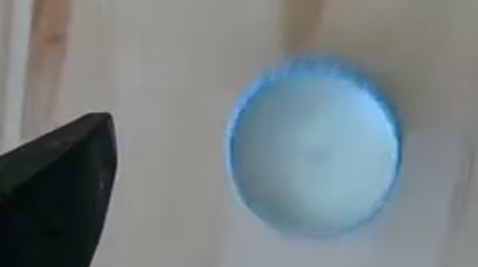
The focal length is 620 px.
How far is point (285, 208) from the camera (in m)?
0.216
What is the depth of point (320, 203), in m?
0.217
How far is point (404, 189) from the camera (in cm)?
24.6
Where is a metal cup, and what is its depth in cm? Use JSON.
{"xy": [312, 143], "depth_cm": 21.7}
